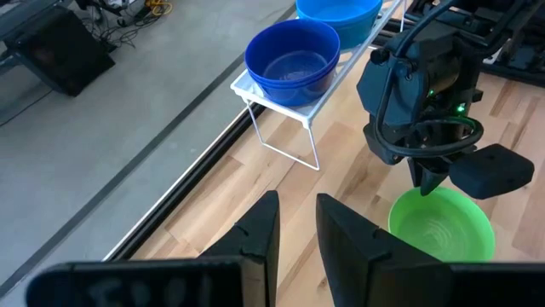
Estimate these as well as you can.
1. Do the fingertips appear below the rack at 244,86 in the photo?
yes
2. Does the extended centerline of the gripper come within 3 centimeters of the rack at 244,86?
no
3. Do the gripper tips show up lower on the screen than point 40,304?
no
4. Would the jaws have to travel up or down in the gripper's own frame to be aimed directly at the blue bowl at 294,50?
up
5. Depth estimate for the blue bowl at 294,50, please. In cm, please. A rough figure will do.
40 centimeters
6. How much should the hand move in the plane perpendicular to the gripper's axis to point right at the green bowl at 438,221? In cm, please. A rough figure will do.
22 centimeters to the right, then 16 centimeters down
